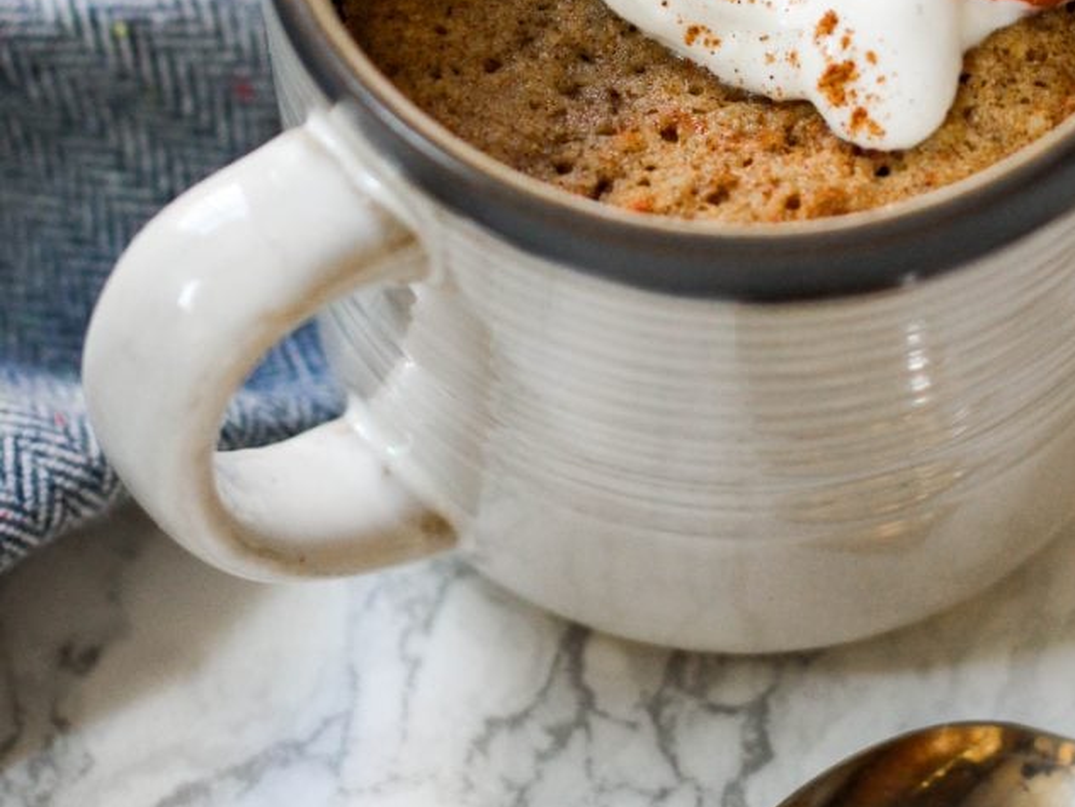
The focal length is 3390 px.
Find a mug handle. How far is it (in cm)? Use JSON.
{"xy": [216, 344], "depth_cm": 30.5}
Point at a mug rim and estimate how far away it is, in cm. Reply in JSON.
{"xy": [754, 244], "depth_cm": 29.4}
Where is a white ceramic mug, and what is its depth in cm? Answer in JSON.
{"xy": [625, 319], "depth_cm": 30.1}
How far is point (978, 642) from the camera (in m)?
0.369
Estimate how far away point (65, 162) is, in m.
0.410
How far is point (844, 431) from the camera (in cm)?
31.4
